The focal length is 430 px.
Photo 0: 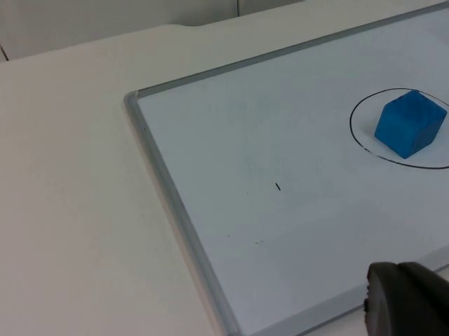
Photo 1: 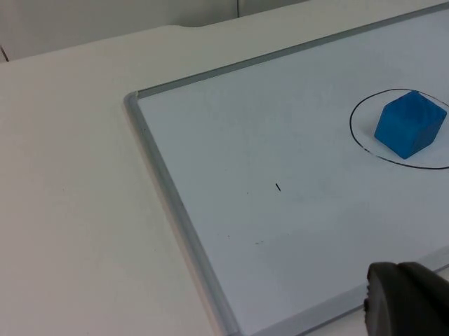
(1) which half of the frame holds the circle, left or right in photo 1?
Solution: right
